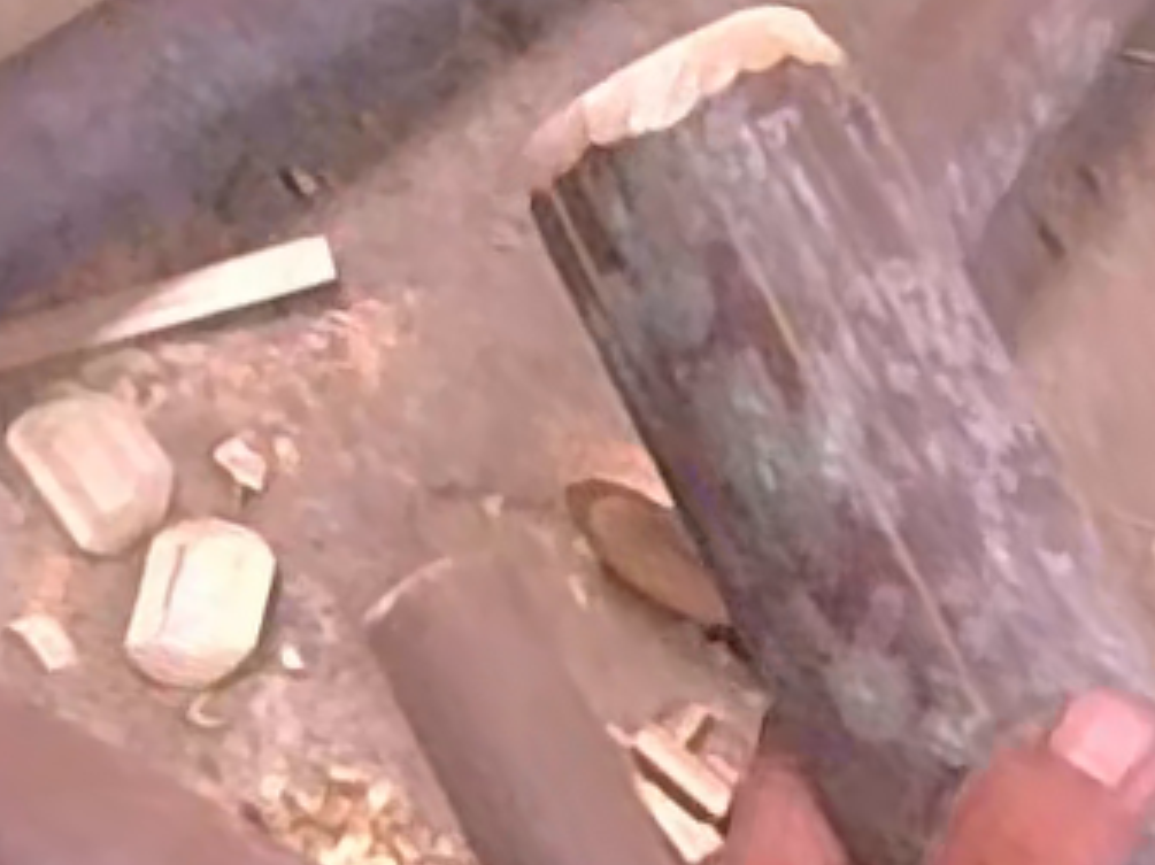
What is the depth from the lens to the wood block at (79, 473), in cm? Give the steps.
Edges: (42, 401), (141, 543)
Actual size parallel to the image plane: about 6.5 cm
Size in pixels = sqrt((141 - 42)^2 + (543 - 401)^2) = 173 px
Focal length: about 1980 px
Distance = focal length * actual size / size in pixels = 1980 * 6.5 / 173 = 74.4 cm
